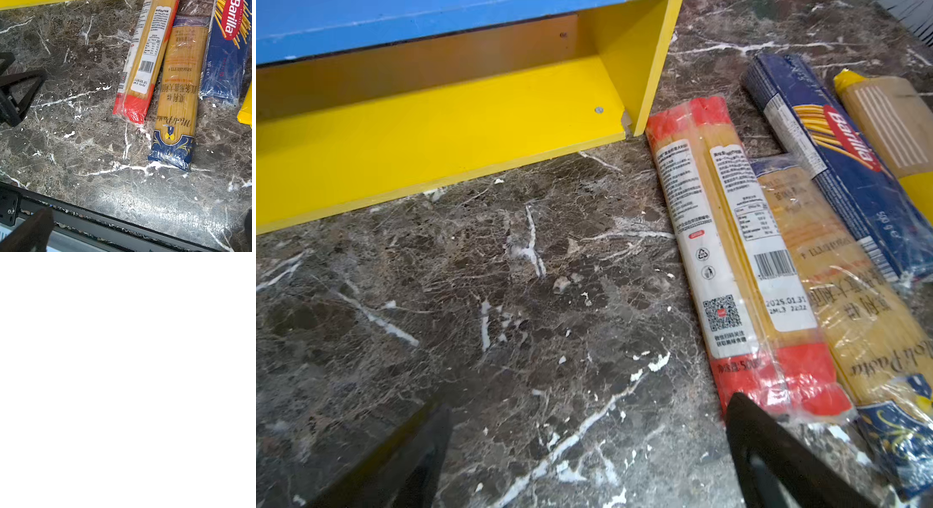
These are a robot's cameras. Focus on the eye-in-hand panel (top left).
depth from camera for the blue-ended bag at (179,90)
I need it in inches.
Approximately 13.7 inches
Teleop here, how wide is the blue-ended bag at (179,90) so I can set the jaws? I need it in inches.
Approximately 2.8 inches
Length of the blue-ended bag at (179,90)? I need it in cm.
Approximately 25.9 centimetres
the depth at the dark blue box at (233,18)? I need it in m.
Approximately 0.324 metres
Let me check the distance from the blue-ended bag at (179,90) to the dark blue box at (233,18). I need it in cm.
Approximately 14.3 centimetres
